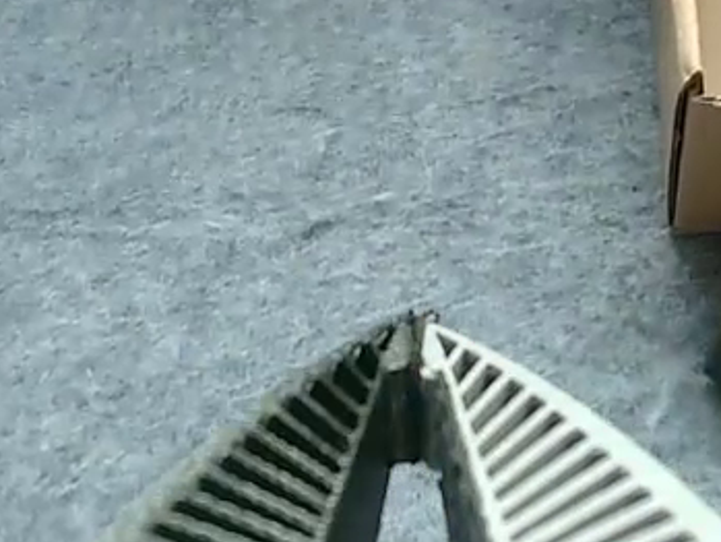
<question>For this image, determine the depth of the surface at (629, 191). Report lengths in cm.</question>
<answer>20.7</answer>
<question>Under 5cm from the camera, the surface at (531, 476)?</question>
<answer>No.</answer>
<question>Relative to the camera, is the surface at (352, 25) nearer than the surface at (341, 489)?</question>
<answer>No.</answer>
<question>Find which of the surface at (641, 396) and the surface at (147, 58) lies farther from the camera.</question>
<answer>surface at (147, 58)</answer>
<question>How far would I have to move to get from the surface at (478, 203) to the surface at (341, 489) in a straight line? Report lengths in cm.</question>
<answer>12.4</answer>
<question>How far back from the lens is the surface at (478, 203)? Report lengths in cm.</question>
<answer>21.5</answer>
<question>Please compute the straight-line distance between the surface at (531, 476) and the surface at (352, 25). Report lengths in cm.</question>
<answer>18.0</answer>
